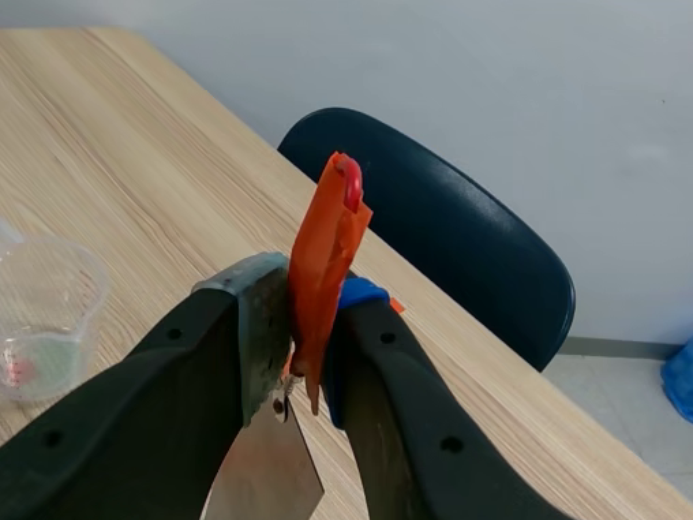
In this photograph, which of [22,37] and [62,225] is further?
[22,37]

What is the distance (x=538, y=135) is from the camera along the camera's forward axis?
1127 mm

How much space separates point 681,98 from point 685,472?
43.11 inches

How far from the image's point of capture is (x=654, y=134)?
1.17 metres

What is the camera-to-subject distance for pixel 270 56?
0.92m

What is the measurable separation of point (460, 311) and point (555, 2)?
0.66 m

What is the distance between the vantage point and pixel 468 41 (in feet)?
3.15

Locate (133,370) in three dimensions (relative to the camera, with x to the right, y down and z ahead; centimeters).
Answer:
(-3.0, 1.6, 7.6)

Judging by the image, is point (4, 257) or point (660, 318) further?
point (660, 318)

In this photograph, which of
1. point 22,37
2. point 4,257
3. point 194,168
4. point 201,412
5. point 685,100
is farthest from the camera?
point 685,100

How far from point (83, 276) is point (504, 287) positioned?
16.88 inches

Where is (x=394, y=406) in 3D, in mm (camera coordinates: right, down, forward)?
(7, 20, 73)

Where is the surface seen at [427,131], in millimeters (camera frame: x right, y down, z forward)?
(163, -258, 1078)

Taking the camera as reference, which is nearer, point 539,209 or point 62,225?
point 62,225

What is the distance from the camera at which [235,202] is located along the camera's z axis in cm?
60.8

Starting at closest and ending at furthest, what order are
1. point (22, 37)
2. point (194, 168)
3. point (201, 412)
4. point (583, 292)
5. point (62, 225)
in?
point (201, 412) → point (62, 225) → point (194, 168) → point (22, 37) → point (583, 292)

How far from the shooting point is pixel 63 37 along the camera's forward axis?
0.77 metres

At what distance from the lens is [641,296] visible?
5.200ft

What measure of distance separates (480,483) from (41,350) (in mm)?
347

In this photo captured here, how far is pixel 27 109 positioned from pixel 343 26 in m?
0.51

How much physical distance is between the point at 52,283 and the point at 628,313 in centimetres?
165.5

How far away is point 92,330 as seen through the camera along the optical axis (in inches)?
14.34

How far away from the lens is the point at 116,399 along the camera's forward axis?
6.9cm
